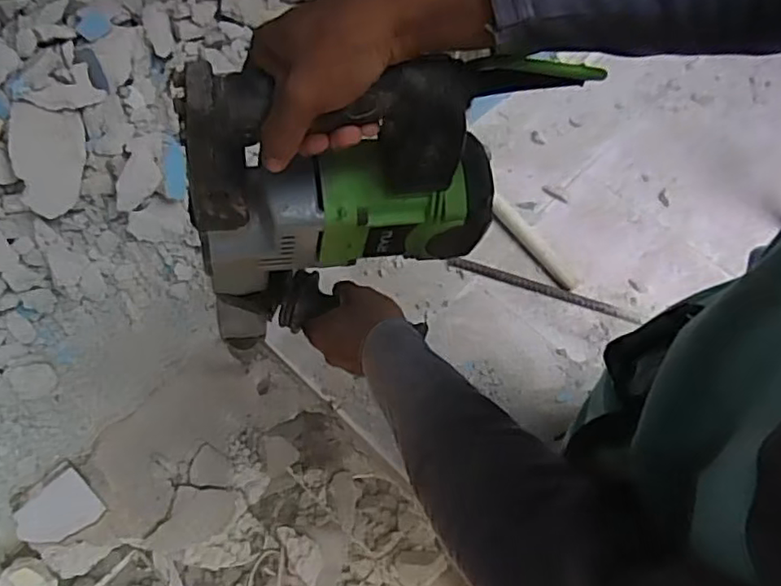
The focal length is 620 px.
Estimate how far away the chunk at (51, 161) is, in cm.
91.3
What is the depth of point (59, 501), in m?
0.81
